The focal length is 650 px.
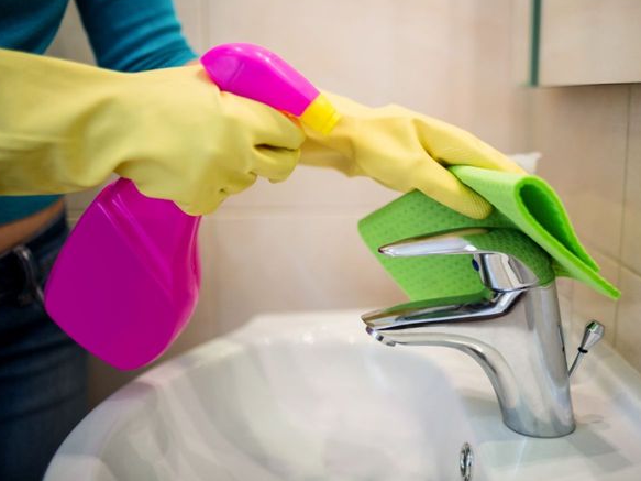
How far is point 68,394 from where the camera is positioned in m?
0.64

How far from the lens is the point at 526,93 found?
0.72 m

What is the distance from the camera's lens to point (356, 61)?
725 mm

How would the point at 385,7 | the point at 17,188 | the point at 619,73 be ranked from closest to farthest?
the point at 17,188, the point at 619,73, the point at 385,7

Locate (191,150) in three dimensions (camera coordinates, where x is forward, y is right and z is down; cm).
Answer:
(36, -7, -5)

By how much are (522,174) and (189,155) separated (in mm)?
215

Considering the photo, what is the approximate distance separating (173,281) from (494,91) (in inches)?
17.3

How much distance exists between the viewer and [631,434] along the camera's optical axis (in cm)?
46

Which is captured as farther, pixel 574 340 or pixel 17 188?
pixel 574 340

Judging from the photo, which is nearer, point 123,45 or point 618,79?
point 618,79

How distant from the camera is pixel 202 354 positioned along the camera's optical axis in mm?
625

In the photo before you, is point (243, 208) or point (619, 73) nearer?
point (619, 73)

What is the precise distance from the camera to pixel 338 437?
1.98 ft

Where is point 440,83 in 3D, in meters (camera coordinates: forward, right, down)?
(0.73, 0.13, -0.18)

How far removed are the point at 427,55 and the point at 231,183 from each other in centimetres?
41

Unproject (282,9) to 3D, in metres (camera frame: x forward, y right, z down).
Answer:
(0.71, -0.04, -0.25)

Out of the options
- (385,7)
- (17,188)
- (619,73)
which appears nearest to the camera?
(17,188)

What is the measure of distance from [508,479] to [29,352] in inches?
17.4

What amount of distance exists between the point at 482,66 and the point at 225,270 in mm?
375

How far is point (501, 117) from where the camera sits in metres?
0.73

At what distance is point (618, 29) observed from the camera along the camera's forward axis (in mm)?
484

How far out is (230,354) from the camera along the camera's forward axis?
64 cm

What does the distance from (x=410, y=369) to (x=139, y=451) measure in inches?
10.5
